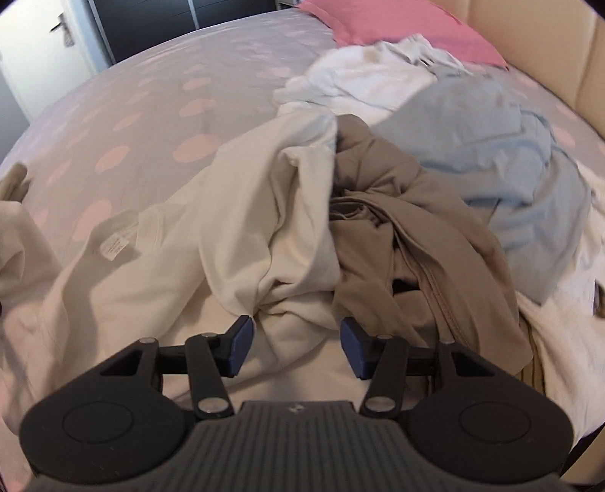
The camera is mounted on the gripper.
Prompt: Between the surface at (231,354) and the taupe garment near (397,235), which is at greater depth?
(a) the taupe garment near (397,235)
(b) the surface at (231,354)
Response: a

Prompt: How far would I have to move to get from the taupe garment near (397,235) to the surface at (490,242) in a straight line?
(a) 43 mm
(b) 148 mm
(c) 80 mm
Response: c

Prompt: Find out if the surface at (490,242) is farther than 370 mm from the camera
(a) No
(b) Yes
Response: a

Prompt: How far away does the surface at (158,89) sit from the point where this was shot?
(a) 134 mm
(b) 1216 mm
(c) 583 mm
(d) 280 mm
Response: c

